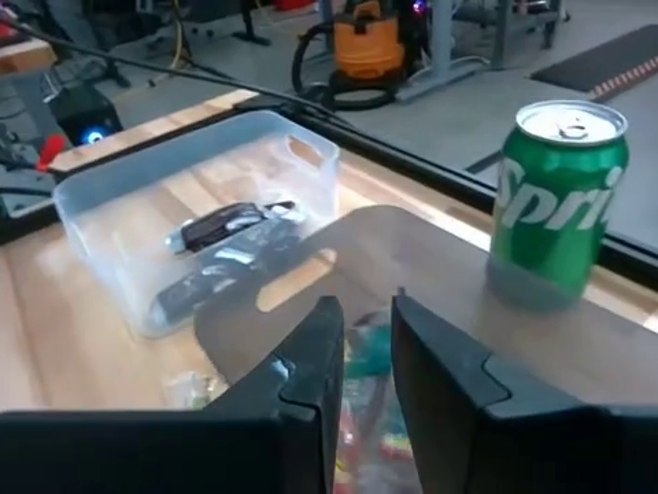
What's the depth to the spot at 307,59? I need it in inches. Answer in a sentence.
The spot at 307,59 sits about 140.2 inches away.

For this image, determine the depth of the spot at 174,364. I need it in inches. Tell me briefly.
11.8 inches, roughly.

Now find how far the spot at 174,364 is from the spot at 481,142. I need it in inches. Tell me briefly.
86.8 inches or so.

